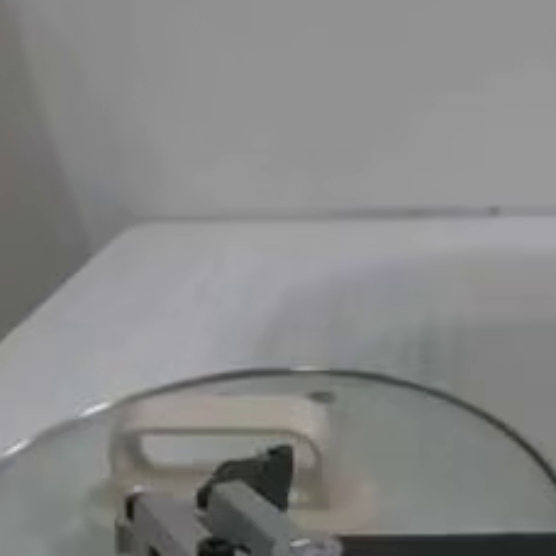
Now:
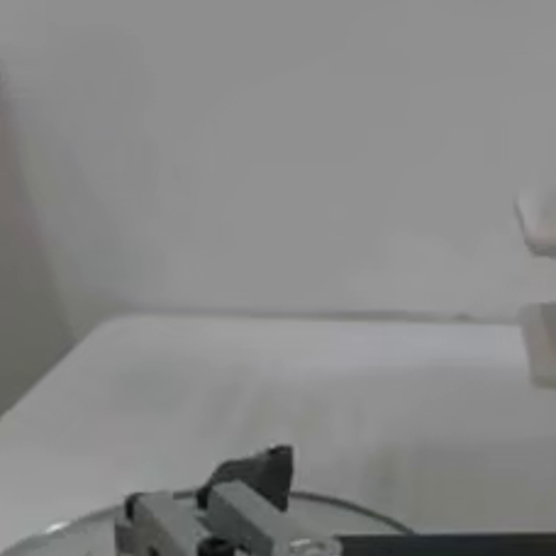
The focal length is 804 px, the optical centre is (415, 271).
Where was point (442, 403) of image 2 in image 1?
[476, 286]
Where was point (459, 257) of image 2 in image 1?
[484, 147]
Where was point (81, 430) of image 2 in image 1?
[108, 324]
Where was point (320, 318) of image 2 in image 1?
[344, 217]
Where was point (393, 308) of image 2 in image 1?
[418, 204]
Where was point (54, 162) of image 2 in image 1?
[62, 65]
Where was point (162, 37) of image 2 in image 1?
out of view
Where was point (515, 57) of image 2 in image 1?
out of view
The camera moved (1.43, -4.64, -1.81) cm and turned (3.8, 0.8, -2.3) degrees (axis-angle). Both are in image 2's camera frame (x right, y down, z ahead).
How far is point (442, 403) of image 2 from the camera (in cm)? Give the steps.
Same point in image 1: (476, 286)
Lens distortion: small
Corrected for the turn = (476, 286) rotated by (-3.8, -0.8, 2.3) degrees = (463, 342)
Disparity in y = 342 - 403 = -61 px
Pixels from centre = 342 - 271 = 71 px
Depth = (focal length * move down - pixels from centre * move ahead) / disparity = (804 * (-4.64) - 71 * (-1.81)) / (-61) = (-3730.56 - (-128.51)) / (-61) = -3602.05 / (-61) = 59.1 cm
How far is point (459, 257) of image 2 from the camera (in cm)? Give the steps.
Same point in image 1: (484, 147)
Lens distortion: small
Corrected for the turn = (484, 147) rotated by (-3.8, -0.8, 2.3) degrees = (476, 204)
Disparity in y = 204 - 257 = -53 px
Pixels from centre = 204 - 271 = -67 px
Depth = (focal length * move down - pixels from centre * move ahead) / disparity = (804 * (-4.64) - (-67) * (-1.81)) / (-53) = (-3730.56 - 121.27) / (-53) = -3851.83 / (-53) = 72.7 cm
